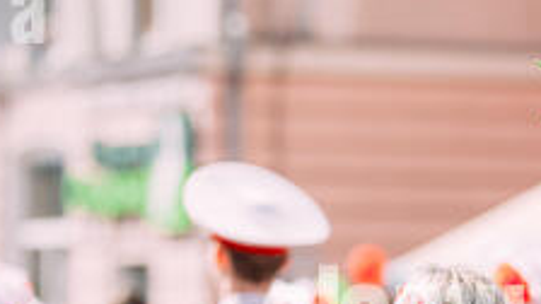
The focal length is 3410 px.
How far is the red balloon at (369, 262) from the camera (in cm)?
1580.5
